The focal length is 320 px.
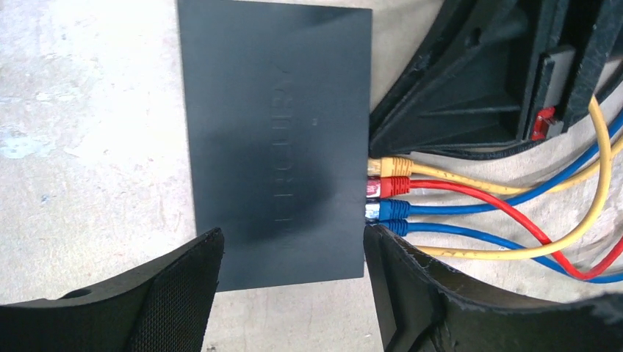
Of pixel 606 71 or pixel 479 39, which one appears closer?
pixel 479 39

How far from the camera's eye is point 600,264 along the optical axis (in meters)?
0.254

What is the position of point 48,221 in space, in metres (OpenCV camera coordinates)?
(-0.156, 0.025, 0.181)

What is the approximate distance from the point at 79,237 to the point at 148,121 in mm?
82

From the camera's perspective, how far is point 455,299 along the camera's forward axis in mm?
67

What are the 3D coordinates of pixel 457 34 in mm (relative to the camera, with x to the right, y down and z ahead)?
(71, -73, 158)

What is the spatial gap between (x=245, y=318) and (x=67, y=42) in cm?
19.7

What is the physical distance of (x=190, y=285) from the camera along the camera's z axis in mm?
101

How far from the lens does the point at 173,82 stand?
18.0cm

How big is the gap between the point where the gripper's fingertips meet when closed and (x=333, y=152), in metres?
0.054

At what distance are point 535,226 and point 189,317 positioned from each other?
0.208 meters

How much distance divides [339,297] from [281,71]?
0.161 m

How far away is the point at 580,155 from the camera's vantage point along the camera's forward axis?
9.67 inches

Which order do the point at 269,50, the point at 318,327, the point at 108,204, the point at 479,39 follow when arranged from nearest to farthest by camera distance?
the point at 479,39
the point at 269,50
the point at 108,204
the point at 318,327

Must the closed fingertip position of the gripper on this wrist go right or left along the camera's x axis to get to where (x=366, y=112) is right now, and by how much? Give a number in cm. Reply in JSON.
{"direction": "right", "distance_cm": 3.7}

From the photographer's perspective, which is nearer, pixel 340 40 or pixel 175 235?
pixel 340 40

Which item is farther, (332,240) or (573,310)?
(332,240)

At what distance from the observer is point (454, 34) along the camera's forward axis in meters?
0.159

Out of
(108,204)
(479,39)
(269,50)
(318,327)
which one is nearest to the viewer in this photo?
(479,39)

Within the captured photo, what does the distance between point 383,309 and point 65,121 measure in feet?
0.628

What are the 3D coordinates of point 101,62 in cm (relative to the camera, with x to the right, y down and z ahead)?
(-11.7, -6.3, 17.0)

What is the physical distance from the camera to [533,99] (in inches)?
5.83

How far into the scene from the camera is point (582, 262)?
0.887 ft

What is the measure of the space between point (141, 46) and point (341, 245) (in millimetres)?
162

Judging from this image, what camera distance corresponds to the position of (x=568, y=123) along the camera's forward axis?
152 mm

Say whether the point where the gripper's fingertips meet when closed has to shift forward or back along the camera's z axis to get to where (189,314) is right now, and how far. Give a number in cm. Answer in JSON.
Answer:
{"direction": "back", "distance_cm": 4.9}

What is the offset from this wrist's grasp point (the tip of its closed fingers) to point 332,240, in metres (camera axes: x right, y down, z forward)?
(0.018, 0.014, 0.044)
